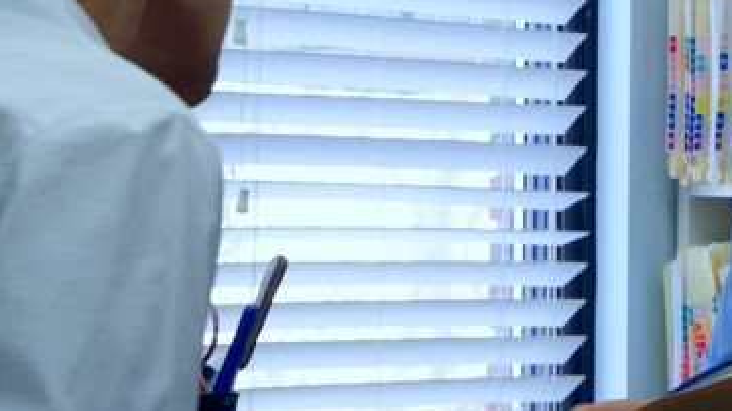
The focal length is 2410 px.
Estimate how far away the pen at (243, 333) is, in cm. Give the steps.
Edges: (286, 258), (214, 394)
True size across the line of sight ~ 11.3 cm
Size in pixels = sqrt((286 - 214)**2 + (394 - 258)**2) = 154 px
Distance from the camera = focal length * true size / size in pixels = 2410 * 11.3 / 154 = 176.8 cm
